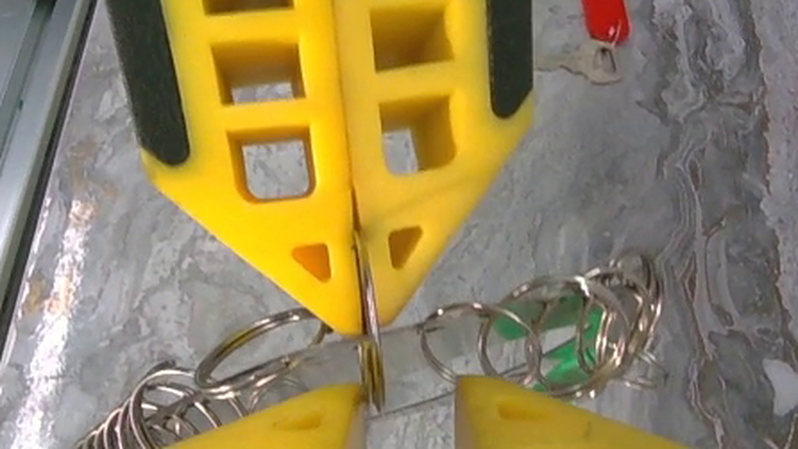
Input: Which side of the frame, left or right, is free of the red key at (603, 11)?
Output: left
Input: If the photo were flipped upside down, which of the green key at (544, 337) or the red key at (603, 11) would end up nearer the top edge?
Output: the green key
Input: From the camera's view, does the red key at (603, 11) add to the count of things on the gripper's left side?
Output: no
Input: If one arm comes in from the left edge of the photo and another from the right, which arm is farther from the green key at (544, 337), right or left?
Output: left
